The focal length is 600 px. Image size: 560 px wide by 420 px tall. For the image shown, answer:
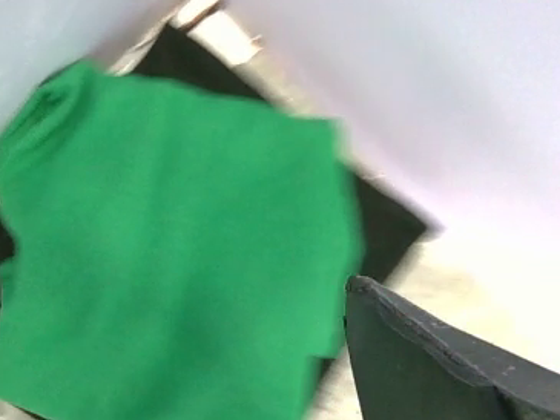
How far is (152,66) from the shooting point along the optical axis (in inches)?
13.91

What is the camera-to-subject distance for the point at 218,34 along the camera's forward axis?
373 mm

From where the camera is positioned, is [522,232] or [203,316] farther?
[522,232]

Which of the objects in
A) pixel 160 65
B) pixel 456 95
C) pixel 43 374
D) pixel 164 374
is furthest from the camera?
pixel 160 65

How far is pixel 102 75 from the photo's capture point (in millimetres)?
308

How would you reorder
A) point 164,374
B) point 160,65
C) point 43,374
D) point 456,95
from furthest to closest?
point 160,65, point 456,95, point 164,374, point 43,374

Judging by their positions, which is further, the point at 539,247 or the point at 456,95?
the point at 539,247

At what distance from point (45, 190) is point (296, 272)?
0.138 metres

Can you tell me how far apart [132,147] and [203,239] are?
0.204 ft

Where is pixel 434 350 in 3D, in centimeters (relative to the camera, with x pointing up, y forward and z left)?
(-2.3, 10.1, -2.4)

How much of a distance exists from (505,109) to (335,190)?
0.095m

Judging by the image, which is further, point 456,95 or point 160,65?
point 160,65

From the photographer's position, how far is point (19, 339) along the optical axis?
273mm

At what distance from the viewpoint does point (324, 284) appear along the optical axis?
330mm

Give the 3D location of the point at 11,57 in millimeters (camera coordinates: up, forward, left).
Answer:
(57, 210, 99)

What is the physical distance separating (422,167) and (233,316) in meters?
0.156

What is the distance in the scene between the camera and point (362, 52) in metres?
0.335

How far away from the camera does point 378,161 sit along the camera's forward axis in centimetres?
40.6

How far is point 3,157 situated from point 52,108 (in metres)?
0.034

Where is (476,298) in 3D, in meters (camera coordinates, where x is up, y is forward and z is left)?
(-0.061, 0.435, -0.133)

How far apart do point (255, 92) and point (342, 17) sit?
3.00 inches

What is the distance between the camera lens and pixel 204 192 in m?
0.325

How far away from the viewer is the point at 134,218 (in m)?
0.306
